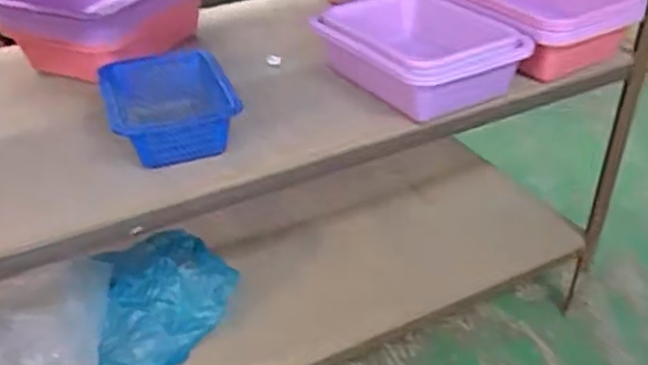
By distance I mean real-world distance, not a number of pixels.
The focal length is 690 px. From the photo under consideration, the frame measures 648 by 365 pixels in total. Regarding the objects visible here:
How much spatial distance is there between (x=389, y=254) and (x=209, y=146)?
51.0 cm

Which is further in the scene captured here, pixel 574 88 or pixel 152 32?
pixel 152 32

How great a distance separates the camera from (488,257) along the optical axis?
1251mm

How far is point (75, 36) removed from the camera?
0.999 meters

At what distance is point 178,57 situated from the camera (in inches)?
36.92

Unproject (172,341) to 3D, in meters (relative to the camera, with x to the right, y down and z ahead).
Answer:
(-0.239, 0.252, 1.096)

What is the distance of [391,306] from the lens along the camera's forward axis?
1173 mm

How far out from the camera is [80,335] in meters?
1.107

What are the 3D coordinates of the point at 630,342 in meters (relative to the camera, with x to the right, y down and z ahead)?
(0.622, 0.325, 1.370)

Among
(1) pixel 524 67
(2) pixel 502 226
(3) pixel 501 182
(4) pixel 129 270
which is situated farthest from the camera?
(3) pixel 501 182

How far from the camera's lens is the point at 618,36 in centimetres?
104.1

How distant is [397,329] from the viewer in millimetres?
1157

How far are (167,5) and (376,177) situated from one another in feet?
2.186

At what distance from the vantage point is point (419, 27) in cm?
105.6

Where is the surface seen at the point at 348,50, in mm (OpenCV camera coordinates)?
(35, -188, 985)

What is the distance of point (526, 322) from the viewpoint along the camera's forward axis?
1421mm

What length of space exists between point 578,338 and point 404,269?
0.436 meters

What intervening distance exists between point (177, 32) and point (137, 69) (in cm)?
30.3

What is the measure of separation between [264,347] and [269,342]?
0.039ft

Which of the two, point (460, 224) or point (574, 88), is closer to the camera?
point (574, 88)

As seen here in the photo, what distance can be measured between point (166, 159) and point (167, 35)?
44.1cm

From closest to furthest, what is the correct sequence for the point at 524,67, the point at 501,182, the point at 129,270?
the point at 524,67 < the point at 129,270 < the point at 501,182

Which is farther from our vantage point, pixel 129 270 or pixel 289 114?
pixel 129 270
